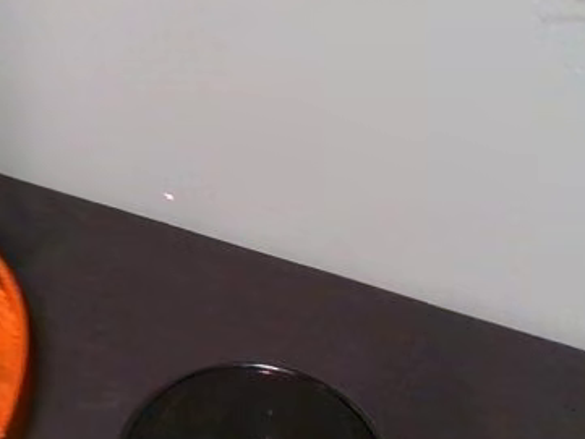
[INFO] excess range of the spot at (125, 206) relative to the spot at (402, 243) (centimetres): 6
[INFO] the spot at (548, 247) range from camera (centimetres): 32
[INFO] Euclidean the spot at (125, 206)–the spot at (402, 243) (centimetres): 18
